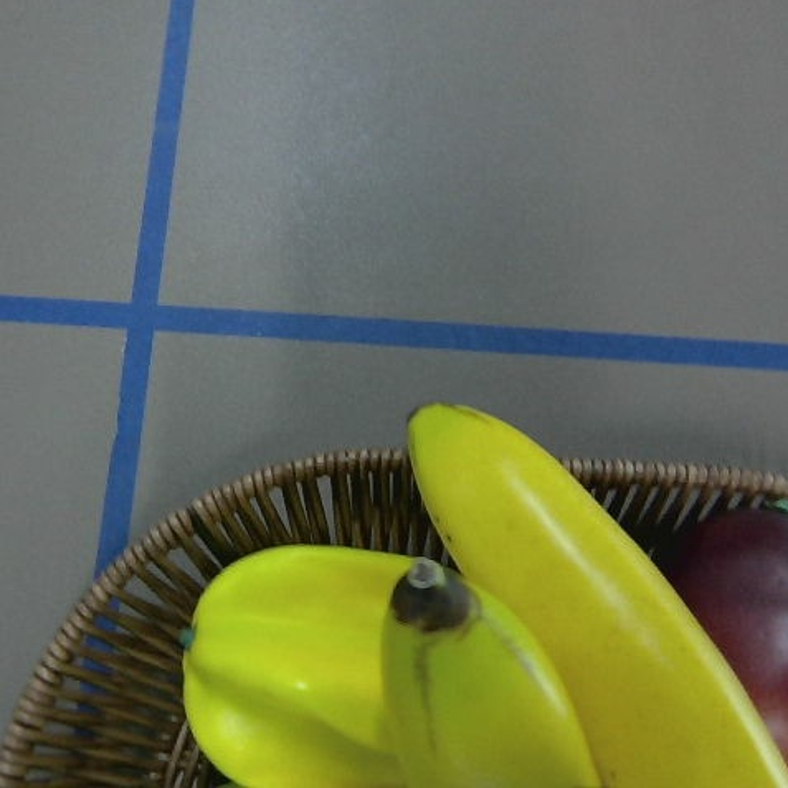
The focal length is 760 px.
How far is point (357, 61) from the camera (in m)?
0.31
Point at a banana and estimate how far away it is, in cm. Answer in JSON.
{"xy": [671, 721], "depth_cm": 14.7}
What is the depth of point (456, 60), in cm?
30.8
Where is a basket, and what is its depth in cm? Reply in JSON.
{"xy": [98, 717], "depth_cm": 23.8}
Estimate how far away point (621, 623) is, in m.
0.16
